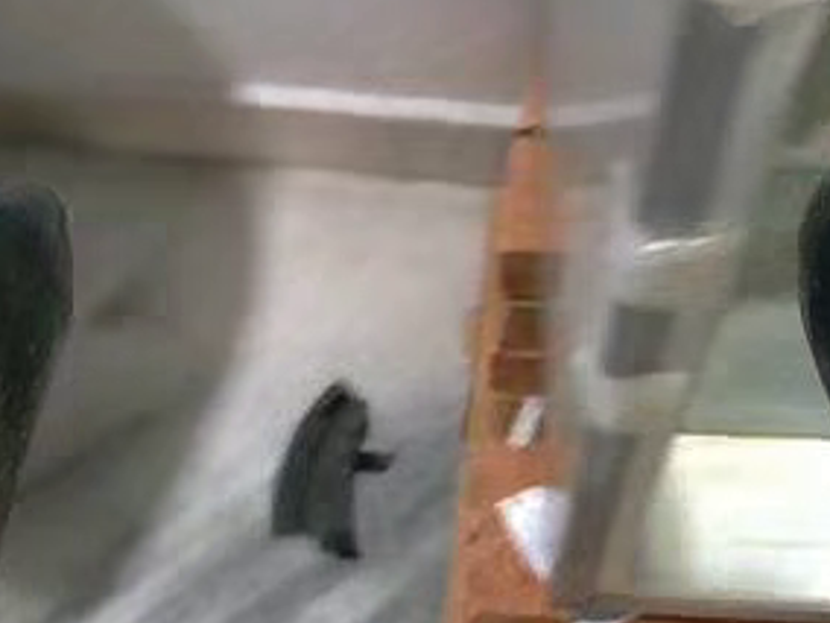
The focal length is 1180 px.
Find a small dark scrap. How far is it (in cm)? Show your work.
Location: (334, 466)
Endpoints: (308, 539), (359, 392)
Apparent span = √((359 - 308)² + (539 - 392)²) = 156 px
Physical span ≈ 11.4 cm
Depth = focal length · physical span / apparent span = 1180 · 11.4 / 156 = 86.2 cm
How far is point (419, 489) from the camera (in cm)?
86.3
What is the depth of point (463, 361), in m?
0.915
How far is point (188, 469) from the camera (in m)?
0.882
